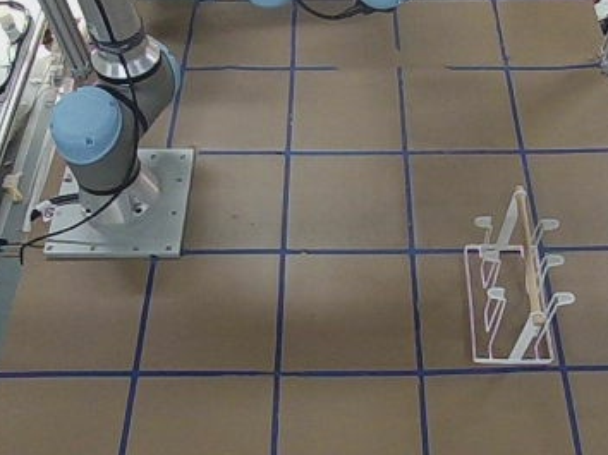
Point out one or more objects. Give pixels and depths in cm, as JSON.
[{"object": "white wire cup rack", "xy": [512, 308], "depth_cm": 111.3}]
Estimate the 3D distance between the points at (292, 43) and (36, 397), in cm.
93.0
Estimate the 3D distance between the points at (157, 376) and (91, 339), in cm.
14.0
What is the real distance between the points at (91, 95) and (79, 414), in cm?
52.3
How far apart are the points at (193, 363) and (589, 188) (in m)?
0.826
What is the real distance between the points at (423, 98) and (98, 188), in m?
0.696
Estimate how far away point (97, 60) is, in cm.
106.3
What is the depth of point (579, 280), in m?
1.146
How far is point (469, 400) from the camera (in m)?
1.035
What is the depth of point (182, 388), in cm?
105.2
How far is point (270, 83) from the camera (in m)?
1.397
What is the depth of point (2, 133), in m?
2.199
